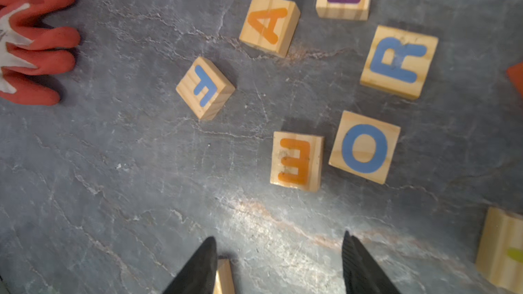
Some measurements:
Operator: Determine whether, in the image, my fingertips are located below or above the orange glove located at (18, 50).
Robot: Below
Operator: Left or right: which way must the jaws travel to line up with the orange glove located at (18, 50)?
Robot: Left
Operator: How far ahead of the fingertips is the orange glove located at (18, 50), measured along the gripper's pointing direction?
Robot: 6.0 in
